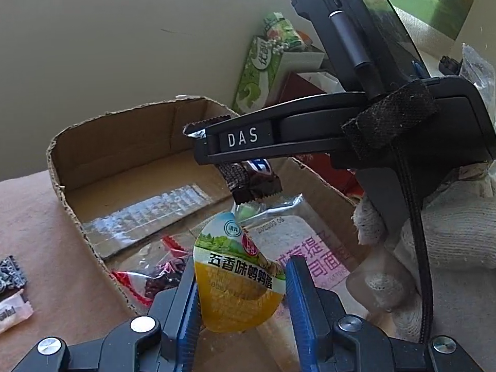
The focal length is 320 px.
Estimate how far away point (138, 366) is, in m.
0.064
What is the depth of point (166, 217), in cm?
25.7
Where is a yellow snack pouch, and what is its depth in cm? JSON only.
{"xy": [240, 283], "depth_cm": 10.9}
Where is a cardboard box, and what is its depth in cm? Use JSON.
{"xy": [125, 169], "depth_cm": 28.5}
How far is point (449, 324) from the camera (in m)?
0.104
